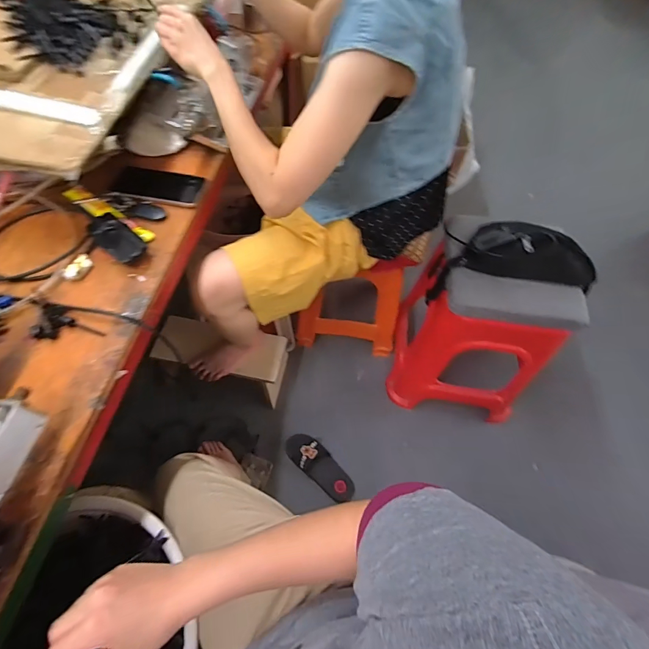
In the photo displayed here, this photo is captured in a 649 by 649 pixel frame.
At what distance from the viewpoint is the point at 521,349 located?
88.0 cm

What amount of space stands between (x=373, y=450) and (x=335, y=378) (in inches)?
9.97

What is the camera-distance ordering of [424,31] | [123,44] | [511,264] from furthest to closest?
[511,264]
[123,44]
[424,31]

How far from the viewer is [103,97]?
1.817ft

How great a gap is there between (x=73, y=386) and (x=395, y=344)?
3.107 ft

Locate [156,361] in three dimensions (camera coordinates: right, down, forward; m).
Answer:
(-0.497, 0.107, 1.073)

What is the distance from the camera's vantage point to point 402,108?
560 mm

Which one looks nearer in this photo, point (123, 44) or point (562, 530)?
point (123, 44)

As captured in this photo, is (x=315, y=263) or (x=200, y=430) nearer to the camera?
(x=315, y=263)

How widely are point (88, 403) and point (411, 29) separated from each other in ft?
2.043

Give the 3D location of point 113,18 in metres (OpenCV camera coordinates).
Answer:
(-0.393, -0.570, 0.648)

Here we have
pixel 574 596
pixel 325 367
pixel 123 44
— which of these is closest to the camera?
pixel 574 596

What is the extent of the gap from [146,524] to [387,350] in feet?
2.878

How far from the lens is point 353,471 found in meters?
1.166

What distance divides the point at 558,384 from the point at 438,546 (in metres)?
1.294

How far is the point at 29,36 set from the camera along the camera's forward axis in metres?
0.567

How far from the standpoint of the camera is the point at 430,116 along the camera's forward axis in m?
0.598

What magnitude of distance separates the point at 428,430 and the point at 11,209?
1160 mm

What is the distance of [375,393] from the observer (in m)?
1.236

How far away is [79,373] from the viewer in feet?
1.505

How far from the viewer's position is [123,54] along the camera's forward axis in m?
0.614

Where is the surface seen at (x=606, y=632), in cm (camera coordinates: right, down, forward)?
(12.5, 13.6, 17.4)

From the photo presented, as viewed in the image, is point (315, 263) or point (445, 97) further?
point (315, 263)
